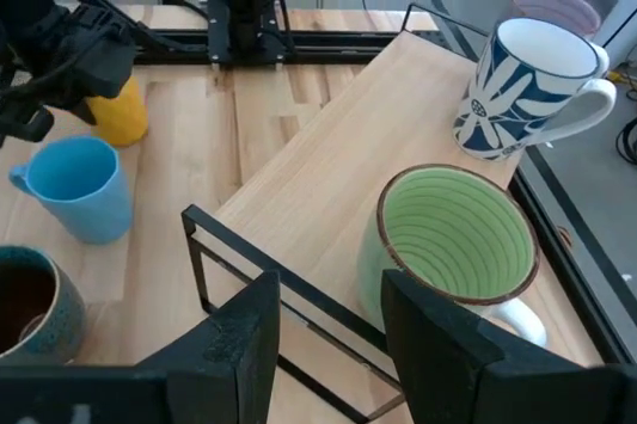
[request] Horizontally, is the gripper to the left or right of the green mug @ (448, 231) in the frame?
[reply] left
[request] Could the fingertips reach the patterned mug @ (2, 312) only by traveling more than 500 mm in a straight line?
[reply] no
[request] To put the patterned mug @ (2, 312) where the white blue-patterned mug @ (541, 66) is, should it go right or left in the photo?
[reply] right
